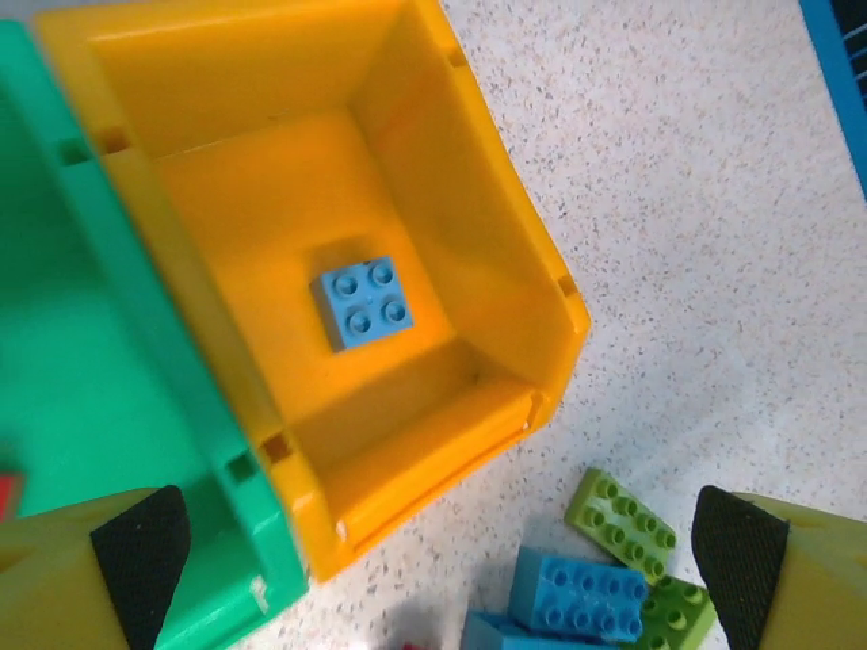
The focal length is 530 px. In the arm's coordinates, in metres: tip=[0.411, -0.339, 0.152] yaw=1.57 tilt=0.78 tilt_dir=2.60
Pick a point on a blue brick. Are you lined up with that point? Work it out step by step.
Blue brick: pixel (579, 595)
Spot straight below the gripper: (290, 461)
Gap right in the picture: about 0.131 m
Gap up in the picture: about -0.063 m
Picture right, in the arm's axes = (cos(yaw), sin(yaw)) = (cos(1.57), sin(1.57)) = (0.001, 1.000)
Picture up, in the arm's axes = (-sin(yaw), cos(yaw)) = (-1.000, 0.001)
Move = gap right * picture right + gap up * picture up = 0.131 * (0.001, 1.000) + (-0.063) * (-1.000, 0.001) = (0.063, 0.131) m
New position = tip + move = (0.411, -0.339) + (0.063, 0.131) = (0.474, -0.208) m
Distance to move = sqrt(0.063^2 + 0.131^2) = 0.145 m
Lined up (within 0.02 m)? 0.145 >= 0.02, so no
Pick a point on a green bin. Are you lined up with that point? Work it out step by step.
Green bin: pixel (80, 352)
Spot straight below the gripper: (290, 461)
Gap right in the picture: about -0.076 m
Gap up in the picture: about 0.040 m
Picture right, in the arm's axes = (cos(yaw), sin(yaw)) = (cos(1.57), sin(1.57)) = (0.001, 1.000)
Picture up, in the arm's axes = (-sin(yaw), cos(yaw)) = (-1.000, 0.001)
Move = gap right * picture right + gap up * picture up = -0.076 * (0.001, 1.000) + 0.040 * (-1.000, 0.001) = (-0.040, -0.076) m
New position = tip + move = (0.411, -0.339) + (-0.040, -0.076) = (0.371, -0.415) m
Distance to move = sqrt((-0.040)^2 + (-0.076)^2) = 0.086 m
Lined up (within 0.02 m)? 0.086 >= 0.02, so no
